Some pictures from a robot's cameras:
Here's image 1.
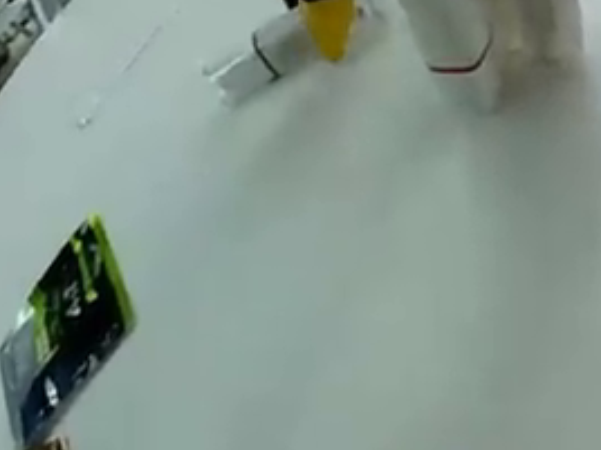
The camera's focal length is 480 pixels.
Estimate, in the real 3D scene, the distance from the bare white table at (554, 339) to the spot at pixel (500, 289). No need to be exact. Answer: 3 cm
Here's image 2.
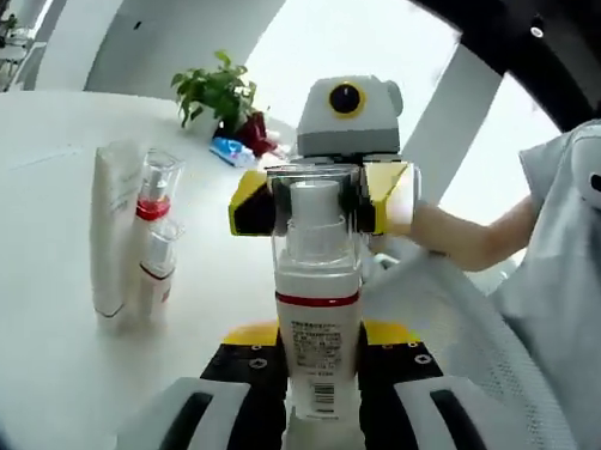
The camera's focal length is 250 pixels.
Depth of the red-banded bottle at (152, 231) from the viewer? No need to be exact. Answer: 18 cm
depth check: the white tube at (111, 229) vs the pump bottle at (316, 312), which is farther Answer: the white tube
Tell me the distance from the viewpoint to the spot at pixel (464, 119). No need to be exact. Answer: 199 cm
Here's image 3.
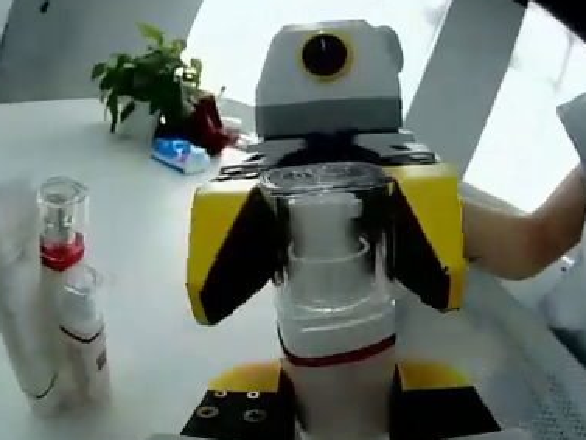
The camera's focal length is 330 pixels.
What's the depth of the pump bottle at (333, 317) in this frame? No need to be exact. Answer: 7 cm
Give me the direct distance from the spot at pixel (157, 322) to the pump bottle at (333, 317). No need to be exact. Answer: 31 cm
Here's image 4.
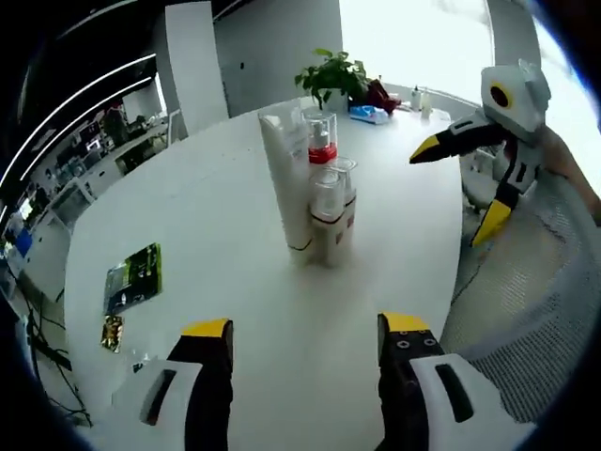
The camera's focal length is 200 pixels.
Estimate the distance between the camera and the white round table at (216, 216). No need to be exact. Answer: 34 cm
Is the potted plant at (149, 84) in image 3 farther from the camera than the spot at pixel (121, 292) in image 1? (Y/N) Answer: Y
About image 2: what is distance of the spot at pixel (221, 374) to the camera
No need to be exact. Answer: 7 cm
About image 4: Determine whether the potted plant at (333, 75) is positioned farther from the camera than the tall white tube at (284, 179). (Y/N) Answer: Y
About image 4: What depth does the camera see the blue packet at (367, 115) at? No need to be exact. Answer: 69 cm
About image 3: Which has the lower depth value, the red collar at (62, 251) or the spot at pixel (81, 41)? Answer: the red collar at (62, 251)
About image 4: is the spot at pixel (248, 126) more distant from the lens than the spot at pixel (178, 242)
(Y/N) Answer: Y
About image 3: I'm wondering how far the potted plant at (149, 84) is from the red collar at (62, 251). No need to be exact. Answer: 80 cm
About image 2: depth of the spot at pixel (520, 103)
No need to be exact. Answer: 173 cm
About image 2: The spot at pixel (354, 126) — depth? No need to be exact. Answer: 17 cm
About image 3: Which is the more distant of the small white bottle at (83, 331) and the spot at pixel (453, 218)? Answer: the small white bottle at (83, 331)
